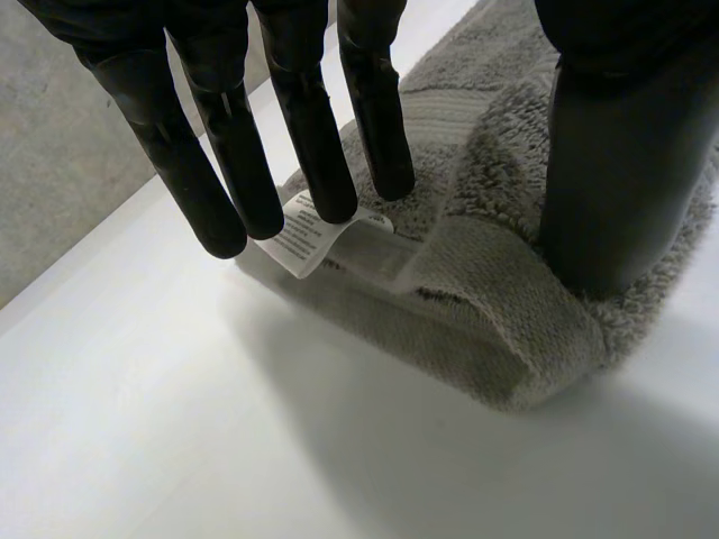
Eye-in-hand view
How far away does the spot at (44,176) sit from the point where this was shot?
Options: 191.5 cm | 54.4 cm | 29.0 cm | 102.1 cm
54.4 cm
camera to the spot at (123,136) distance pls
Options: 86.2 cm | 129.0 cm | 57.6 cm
57.6 cm
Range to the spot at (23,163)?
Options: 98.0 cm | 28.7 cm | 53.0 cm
53.0 cm
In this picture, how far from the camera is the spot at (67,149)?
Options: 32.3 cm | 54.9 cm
54.9 cm
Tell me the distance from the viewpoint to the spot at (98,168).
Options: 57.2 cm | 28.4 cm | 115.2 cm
57.2 cm
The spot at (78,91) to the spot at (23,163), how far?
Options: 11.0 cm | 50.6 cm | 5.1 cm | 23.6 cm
11.0 cm
